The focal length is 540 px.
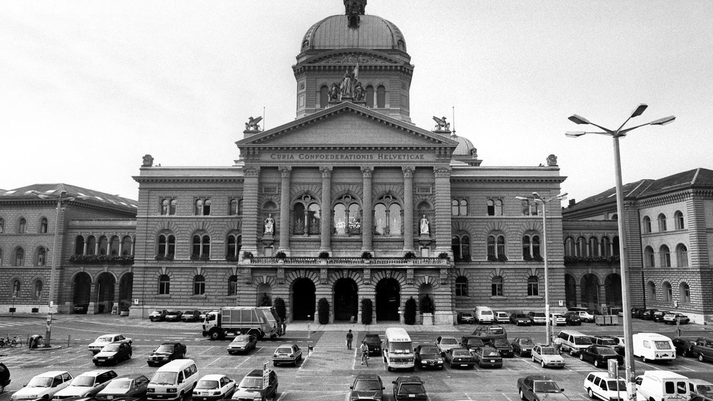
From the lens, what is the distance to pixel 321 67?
74285 mm

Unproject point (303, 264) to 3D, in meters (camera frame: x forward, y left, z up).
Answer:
(59.40, 5.89, -7.06)

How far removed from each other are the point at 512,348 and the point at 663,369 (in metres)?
9.81

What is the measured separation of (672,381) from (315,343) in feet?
91.3

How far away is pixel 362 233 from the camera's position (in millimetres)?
61808

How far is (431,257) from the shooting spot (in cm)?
6008

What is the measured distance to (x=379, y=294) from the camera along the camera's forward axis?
6186 centimetres

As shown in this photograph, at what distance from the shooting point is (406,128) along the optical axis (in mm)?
61942

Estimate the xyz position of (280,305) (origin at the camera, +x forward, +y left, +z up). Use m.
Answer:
(58.73, 8.25, -11.47)

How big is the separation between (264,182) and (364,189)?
1179 cm

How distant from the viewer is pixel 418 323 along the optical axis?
58.8m

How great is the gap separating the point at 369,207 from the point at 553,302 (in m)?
25.7

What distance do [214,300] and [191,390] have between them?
128 feet

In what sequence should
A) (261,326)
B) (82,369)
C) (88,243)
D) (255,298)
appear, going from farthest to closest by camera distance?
1. (88,243)
2. (255,298)
3. (261,326)
4. (82,369)

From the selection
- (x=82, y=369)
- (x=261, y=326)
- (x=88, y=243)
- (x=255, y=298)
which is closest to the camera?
(x=82, y=369)

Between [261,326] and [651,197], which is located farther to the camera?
[651,197]

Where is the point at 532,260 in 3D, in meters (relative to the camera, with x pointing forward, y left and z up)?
(66.69, -21.87, -7.48)

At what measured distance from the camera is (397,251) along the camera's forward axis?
201ft

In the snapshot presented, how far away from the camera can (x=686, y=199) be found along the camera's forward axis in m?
62.5

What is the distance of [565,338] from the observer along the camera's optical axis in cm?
4250

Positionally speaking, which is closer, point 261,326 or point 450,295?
point 261,326

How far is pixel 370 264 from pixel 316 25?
38.6 m

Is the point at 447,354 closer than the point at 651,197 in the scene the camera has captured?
Yes
